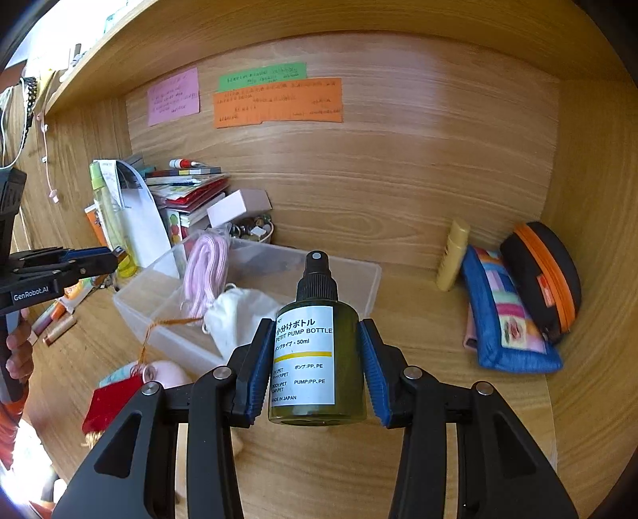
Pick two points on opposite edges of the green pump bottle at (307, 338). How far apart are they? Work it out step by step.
True size ≈ 3.5 cm
Endpoints: (274, 338), (359, 338)
Size in the image = 359 - 274 = 85 px
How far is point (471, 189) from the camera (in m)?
0.28
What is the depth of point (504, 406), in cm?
5.1
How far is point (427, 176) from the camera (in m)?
0.29
